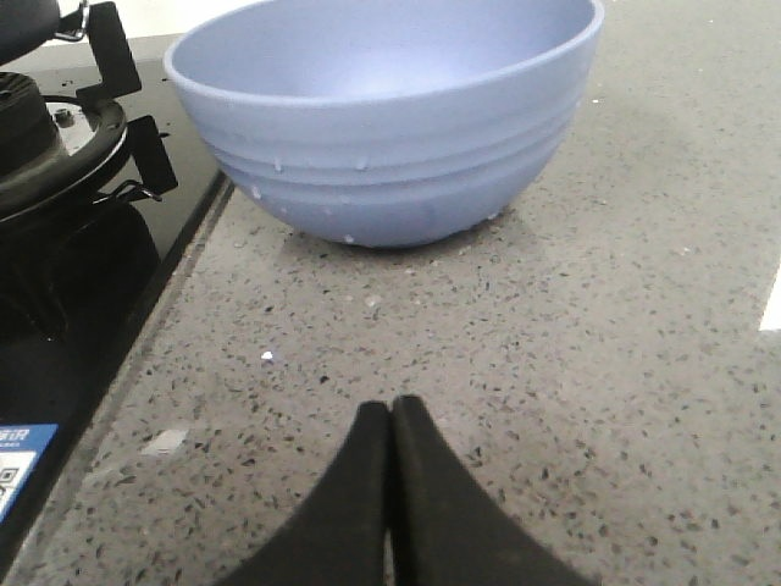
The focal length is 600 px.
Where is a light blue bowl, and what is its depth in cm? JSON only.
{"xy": [378, 122], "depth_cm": 15.6}
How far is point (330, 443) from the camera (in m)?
0.157
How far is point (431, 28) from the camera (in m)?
0.279
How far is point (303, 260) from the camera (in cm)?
22.7
